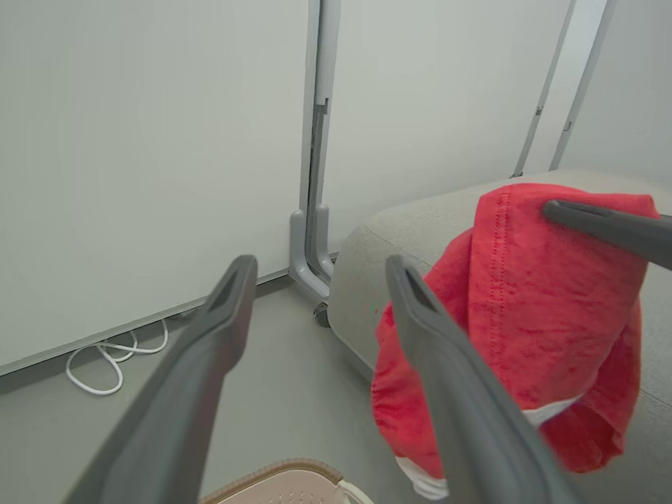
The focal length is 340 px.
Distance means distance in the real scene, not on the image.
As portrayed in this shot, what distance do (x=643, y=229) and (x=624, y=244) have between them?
10mm

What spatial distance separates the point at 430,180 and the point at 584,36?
0.76m

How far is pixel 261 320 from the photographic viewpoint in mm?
844

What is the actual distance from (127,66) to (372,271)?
49.2cm

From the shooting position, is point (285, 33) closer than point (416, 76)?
Yes

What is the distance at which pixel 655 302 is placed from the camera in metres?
0.39

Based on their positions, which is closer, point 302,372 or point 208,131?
point 208,131

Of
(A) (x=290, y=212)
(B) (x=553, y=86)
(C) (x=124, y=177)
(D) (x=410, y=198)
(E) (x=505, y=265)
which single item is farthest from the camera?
(B) (x=553, y=86)

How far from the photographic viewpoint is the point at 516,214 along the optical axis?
185 millimetres

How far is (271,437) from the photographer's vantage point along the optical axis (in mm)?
597

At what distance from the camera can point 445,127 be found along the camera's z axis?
105.6cm

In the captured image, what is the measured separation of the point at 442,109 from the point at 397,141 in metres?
0.19

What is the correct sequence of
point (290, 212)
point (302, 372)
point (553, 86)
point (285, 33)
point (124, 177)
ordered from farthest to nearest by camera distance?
point (553, 86) → point (290, 212) → point (302, 372) → point (285, 33) → point (124, 177)

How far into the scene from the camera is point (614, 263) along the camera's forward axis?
16.4cm

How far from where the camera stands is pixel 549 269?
17.2 centimetres

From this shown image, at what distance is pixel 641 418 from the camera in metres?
0.30

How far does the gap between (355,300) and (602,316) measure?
43.4cm

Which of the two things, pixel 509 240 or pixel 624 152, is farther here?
pixel 624 152

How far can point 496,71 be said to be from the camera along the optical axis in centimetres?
108.6

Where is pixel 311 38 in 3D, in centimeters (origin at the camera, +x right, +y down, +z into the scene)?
(-5.0, -43.3, 67.4)

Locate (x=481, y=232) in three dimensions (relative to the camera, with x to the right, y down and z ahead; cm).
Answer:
(8.0, -1.1, 18.8)

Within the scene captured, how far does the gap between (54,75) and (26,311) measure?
15.16 inches

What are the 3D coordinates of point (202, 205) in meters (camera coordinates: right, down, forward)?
(-0.267, -0.094, 0.680)
